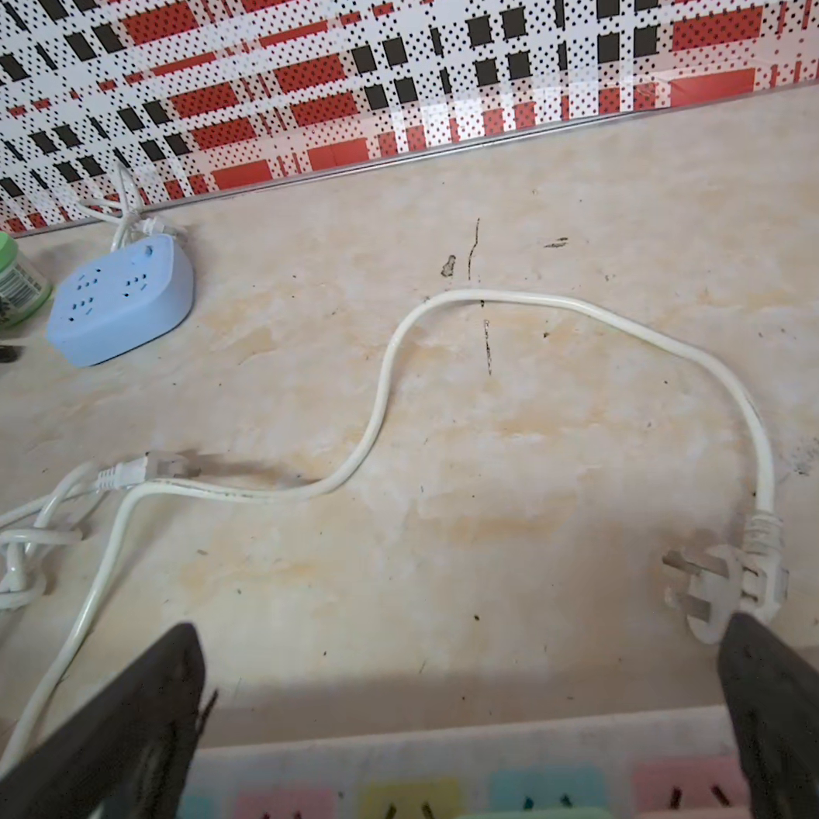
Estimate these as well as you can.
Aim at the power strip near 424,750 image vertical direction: down
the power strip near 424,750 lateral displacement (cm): left by 0.8
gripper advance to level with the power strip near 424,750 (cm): 3.4
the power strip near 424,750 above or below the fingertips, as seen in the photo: below
